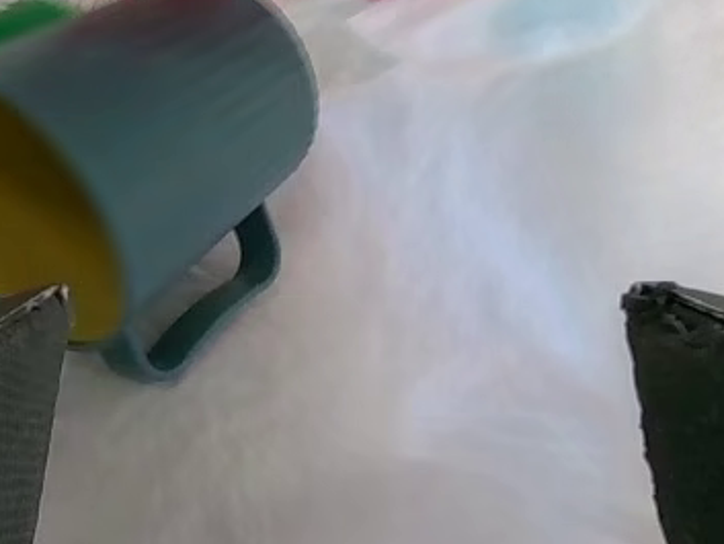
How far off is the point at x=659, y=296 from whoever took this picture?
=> 3.9 in
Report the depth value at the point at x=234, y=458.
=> 9.0 in
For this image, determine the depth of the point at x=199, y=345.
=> 9.3 in
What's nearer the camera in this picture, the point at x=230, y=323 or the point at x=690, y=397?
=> the point at x=690, y=397
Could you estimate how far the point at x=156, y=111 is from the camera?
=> 7.3 in
